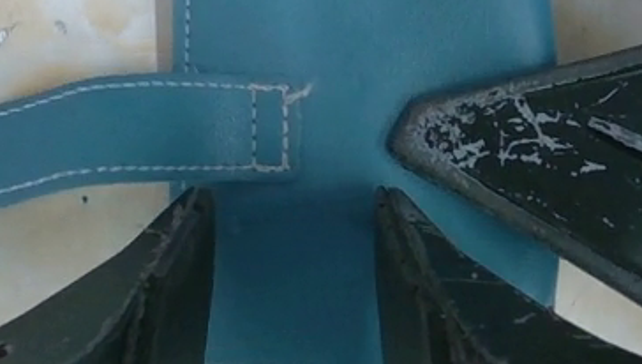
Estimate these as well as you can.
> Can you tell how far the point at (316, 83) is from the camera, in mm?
152mm
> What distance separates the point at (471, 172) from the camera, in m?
0.148m
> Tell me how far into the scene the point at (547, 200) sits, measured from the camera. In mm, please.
143mm
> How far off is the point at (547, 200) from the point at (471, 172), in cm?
1.5cm
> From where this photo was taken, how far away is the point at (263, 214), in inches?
6.1in
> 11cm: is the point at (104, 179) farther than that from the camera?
yes
